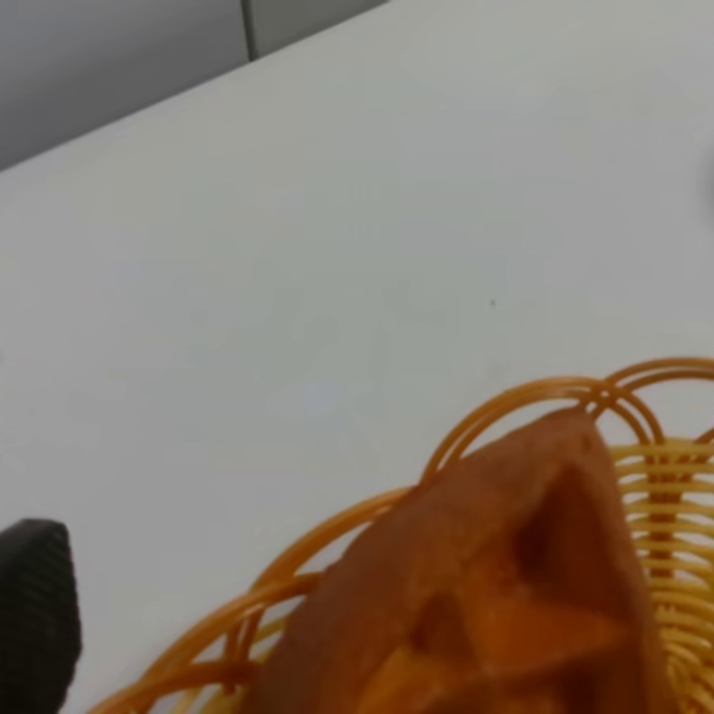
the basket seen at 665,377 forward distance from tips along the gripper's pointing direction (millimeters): 122
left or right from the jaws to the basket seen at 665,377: right
